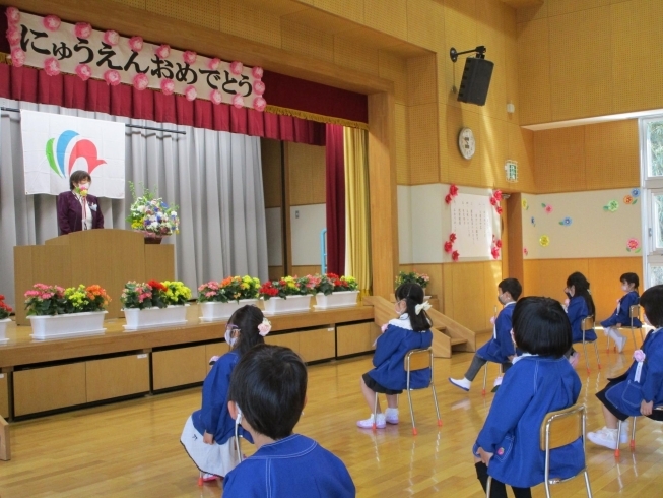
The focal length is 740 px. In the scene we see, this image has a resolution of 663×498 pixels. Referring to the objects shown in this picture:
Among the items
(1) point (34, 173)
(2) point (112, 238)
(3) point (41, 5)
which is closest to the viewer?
(3) point (41, 5)

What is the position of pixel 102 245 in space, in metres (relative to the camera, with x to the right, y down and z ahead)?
(-2.37, -0.04, 7.64)

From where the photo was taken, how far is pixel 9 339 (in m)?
6.05

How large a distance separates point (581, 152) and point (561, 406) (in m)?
9.90

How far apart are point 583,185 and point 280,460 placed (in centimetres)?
1108

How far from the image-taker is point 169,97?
7676mm

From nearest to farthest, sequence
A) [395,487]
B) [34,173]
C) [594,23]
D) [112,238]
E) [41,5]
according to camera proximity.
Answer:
[395,487]
[41,5]
[112,238]
[34,173]
[594,23]

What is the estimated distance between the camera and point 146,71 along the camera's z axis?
7.02m

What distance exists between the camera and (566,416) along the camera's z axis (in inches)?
107

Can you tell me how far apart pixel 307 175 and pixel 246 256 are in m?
1.69

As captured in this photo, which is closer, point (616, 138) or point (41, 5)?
point (41, 5)

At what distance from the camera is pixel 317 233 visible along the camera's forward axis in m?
11.9

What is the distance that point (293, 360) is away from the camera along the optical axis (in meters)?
1.86

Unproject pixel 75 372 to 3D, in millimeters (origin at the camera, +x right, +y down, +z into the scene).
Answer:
(-2098, 1012, 6066)

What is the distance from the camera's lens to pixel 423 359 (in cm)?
507

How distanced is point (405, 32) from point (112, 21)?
13.2ft

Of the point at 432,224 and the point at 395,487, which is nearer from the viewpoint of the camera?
the point at 395,487

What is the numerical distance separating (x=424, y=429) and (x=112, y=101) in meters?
4.31

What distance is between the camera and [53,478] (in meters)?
4.26

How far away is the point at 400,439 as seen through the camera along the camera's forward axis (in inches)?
194

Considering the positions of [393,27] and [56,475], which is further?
[393,27]

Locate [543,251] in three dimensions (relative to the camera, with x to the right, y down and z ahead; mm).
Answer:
(3520, 42, 12273)

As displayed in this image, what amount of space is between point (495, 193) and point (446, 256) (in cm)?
171
